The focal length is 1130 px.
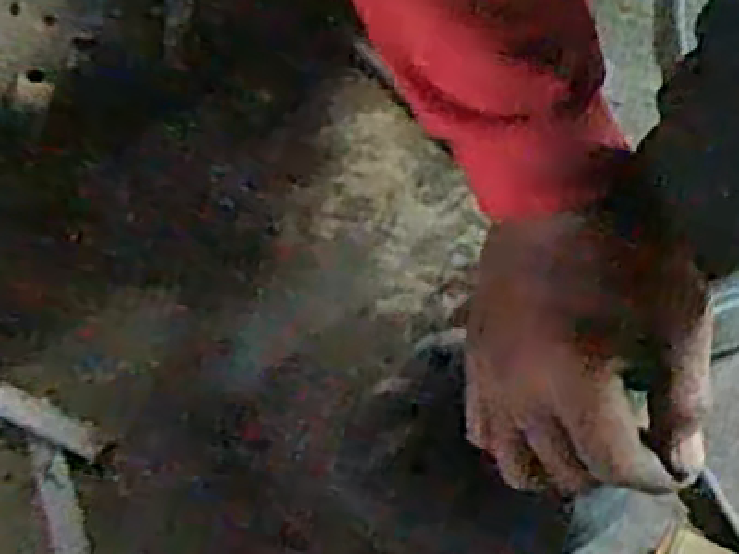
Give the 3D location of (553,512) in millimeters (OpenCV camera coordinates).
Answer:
(77, 99, 470)

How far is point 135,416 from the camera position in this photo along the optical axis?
1.711 ft

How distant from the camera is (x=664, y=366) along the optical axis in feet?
1.258

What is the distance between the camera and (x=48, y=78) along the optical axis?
1.698 ft

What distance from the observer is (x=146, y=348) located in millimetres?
526

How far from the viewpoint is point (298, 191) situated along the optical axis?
54.1 centimetres

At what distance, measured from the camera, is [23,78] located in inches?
20.33

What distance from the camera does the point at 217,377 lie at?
0.520 meters

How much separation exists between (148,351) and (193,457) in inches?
1.98

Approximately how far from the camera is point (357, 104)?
1.821ft

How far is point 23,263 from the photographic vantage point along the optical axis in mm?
522

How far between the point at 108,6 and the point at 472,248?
182 millimetres

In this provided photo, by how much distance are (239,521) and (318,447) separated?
0.043 meters

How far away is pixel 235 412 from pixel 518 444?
153 mm

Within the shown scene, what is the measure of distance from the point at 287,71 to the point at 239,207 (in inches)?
2.63

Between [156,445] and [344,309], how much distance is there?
0.316 ft

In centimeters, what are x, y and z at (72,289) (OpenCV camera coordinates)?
(-12.0, 0.5, 52.5)

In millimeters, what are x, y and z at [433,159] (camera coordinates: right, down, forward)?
(32, -56, 549)
